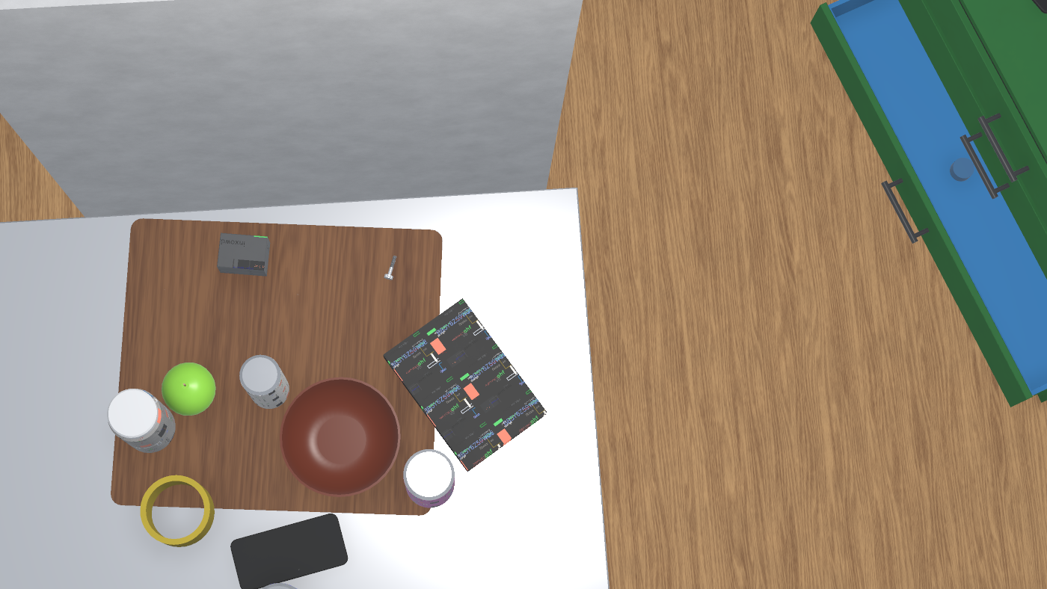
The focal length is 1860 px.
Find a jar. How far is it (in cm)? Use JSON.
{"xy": [140, 420], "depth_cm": 236.2}
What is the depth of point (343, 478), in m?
2.50
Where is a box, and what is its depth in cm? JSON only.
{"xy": [243, 254], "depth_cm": 252.1}
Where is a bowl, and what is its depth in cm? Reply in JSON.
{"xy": [339, 436], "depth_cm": 251.3}
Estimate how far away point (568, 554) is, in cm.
249.8
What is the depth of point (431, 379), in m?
2.51
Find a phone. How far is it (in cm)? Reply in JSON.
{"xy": [289, 552], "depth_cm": 247.7}
